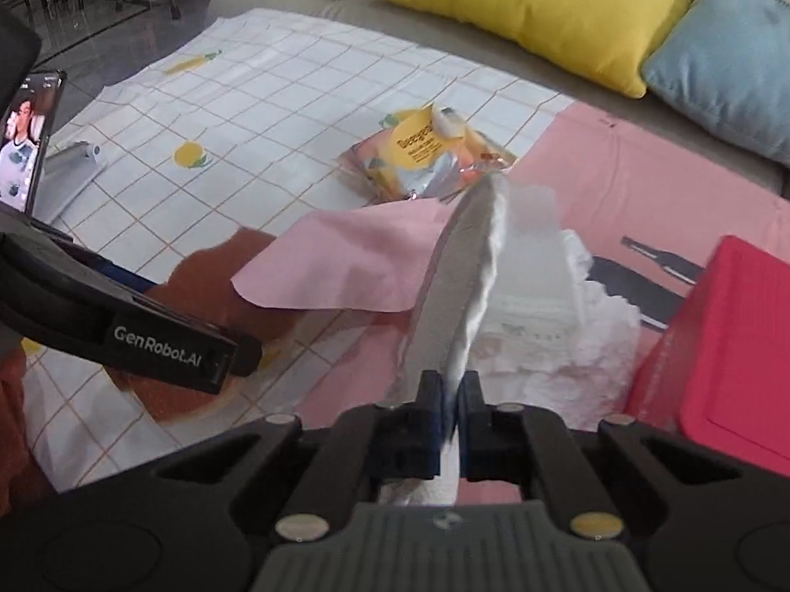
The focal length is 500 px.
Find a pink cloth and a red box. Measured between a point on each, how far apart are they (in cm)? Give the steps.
Pink cloth: at (364, 258), depth ~ 23.9 cm
Red box: at (769, 370), depth ~ 16.7 cm
Gap in the image plane ~ 17.3 cm
Depth gap = 23.9 - 16.7 = 7.2 cm
Straight-line distance = sqrt(gap in the image plane**2 + depth gap**2) = sqrt(17.3**2 + 7.2**2) = 18.7 cm
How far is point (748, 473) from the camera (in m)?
0.063
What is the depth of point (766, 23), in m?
0.525
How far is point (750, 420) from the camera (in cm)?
15.2
